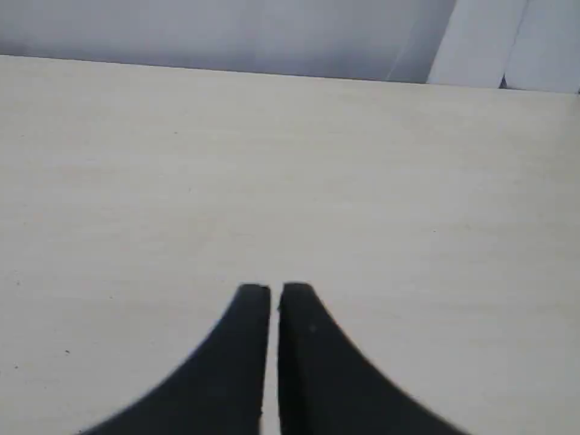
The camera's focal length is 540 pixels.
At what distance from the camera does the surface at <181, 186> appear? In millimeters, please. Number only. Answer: 461
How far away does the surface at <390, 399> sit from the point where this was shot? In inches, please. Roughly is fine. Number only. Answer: 3
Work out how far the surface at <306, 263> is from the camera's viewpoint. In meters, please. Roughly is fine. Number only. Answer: 0.40
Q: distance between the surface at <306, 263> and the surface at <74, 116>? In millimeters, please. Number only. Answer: 301
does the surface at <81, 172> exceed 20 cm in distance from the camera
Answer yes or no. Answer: Yes
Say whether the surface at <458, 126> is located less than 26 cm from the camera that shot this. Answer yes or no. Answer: No
